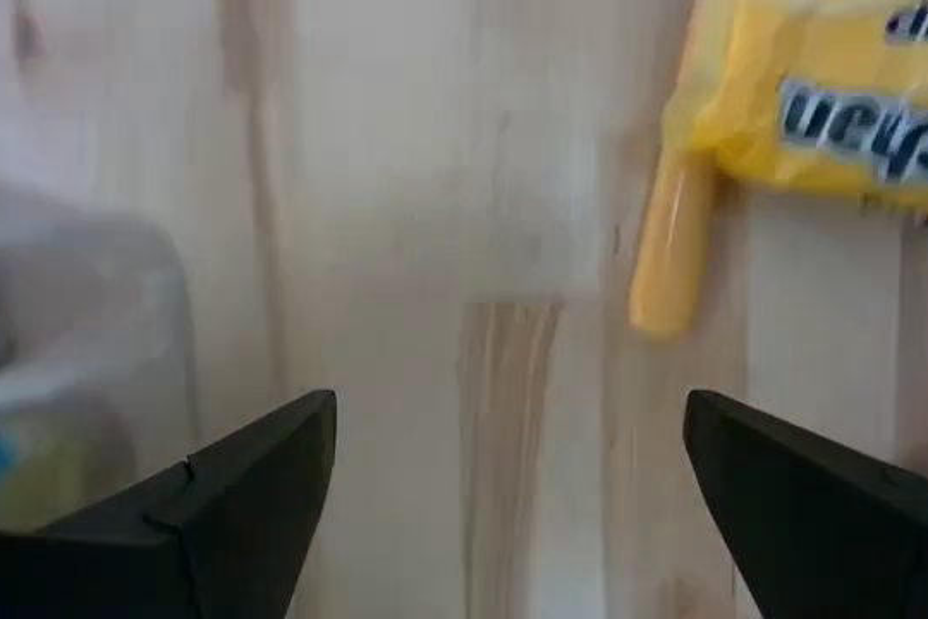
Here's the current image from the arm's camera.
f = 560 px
how much to move the arm left or right and up or down so it lines up with the yellow pack at (839,100)
(in cm) Tell me briefly. Answer: Approximately 7.8 cm to the right and 5.8 cm up.
Checking: how far is the yellow pack at (839,100) from my camera right now, in cm? Tell me briefly. Answer: Depth: 12.9 cm.
